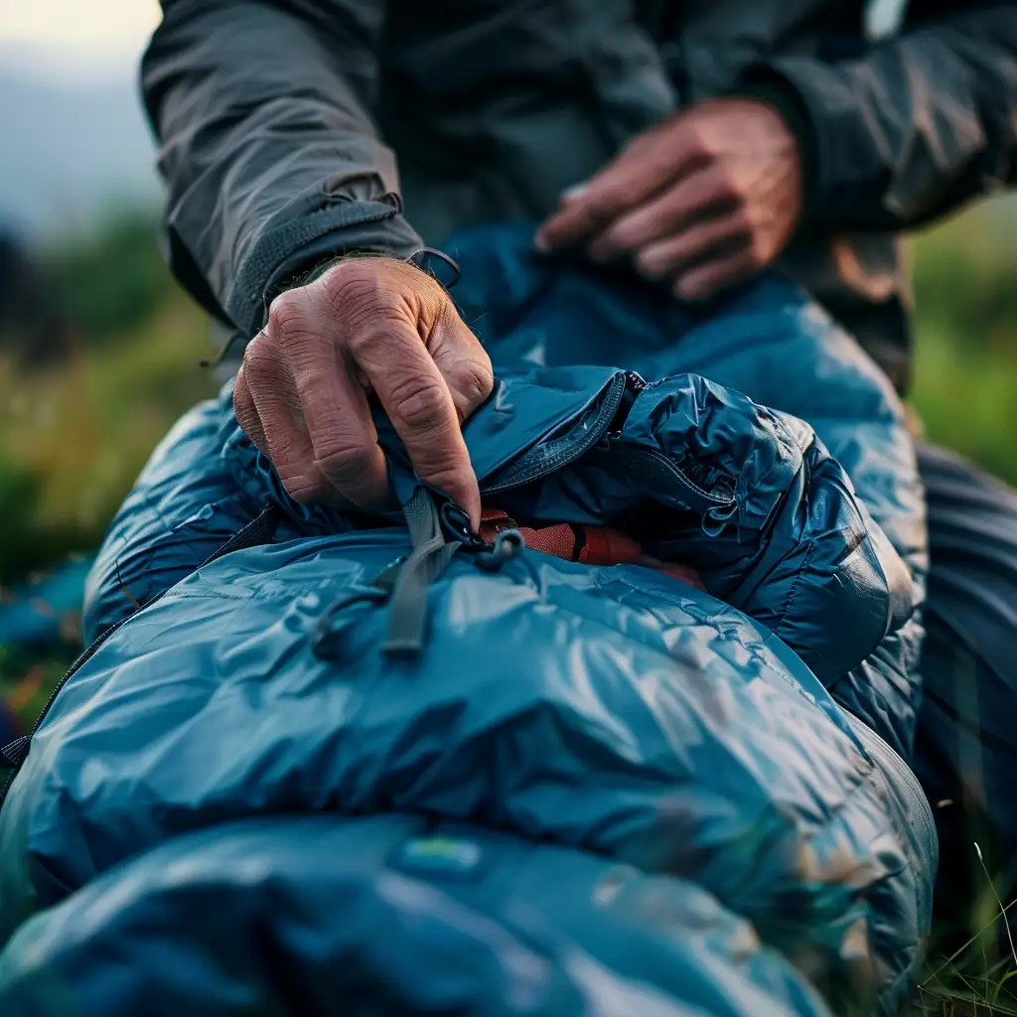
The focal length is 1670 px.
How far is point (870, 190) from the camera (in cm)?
114.8
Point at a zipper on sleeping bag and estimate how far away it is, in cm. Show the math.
Pixel: (569, 440)
Edges: (482, 494), (645, 381)
Size in the image = √((645 - 482)² + (494 - 381)²) = 198 px
True size ≈ 9.4 cm
Distance = focal length × true size / size in the image = 1670 × 9.4 / 198 = 79.3 cm
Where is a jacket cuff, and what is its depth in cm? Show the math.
Pixel: (311, 250)
Edges: (229, 295), (398, 210)
Size in the image = √((398 - 229)² + (295 - 210)²) = 189 px
True size ≈ 10.2 cm
Distance = focal length × true size / size in the image = 1670 × 10.2 / 189 = 90.1 cm
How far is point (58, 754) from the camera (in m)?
0.70
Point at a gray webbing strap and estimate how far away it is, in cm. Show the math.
Pixel: (416, 575)
Edges: (401, 652), (428, 492)
Size in the image = √((428 - 401)² + (652 - 492)²) = 162 px
True size ≈ 7.0 cm
Distance = focal length × true size / size in the image = 1670 × 7.0 / 162 = 72.2 cm
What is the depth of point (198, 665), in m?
0.71
